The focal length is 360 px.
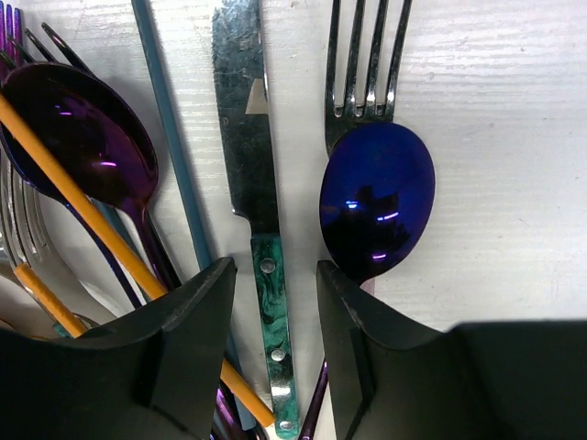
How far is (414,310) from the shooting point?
0.157 m

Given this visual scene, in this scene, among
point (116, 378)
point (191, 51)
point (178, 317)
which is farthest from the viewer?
point (191, 51)

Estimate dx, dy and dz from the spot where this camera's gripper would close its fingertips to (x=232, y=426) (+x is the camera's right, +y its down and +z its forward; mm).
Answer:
(-23, 82, 25)

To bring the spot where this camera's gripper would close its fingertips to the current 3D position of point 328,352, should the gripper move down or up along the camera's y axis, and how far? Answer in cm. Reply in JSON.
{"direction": "down", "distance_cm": 2.4}

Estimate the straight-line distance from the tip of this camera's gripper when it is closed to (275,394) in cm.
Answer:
6.8

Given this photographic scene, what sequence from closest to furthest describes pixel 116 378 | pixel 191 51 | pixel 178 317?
pixel 116 378 < pixel 178 317 < pixel 191 51

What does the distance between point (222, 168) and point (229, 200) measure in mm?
13

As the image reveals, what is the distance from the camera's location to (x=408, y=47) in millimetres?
115

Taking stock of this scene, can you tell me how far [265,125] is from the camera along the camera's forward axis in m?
0.124

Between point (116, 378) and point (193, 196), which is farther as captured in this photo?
point (193, 196)

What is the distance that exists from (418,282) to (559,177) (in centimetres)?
6.5

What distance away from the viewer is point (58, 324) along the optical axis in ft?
0.496

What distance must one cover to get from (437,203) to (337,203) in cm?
4.2

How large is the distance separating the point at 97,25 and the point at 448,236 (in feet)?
0.474

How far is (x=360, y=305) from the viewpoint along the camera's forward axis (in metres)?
0.093

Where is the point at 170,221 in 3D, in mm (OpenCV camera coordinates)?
(-47, -2, 140)

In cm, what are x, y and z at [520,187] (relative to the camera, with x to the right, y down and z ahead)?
(8.7, -1.4, 13.4)

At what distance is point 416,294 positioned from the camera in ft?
0.504

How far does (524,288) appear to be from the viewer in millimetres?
152

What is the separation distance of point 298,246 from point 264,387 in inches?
3.15

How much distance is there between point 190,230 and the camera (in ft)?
0.457

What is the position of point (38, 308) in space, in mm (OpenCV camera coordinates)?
(-112, 37, 158)

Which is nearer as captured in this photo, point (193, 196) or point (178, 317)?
point (178, 317)

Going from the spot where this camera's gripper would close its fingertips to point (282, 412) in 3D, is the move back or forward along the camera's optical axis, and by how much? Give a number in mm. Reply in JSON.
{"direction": "forward", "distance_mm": 26}

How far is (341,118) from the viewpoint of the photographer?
12.3 centimetres

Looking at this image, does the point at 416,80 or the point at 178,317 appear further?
the point at 416,80

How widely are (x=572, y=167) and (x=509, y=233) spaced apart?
0.032 metres
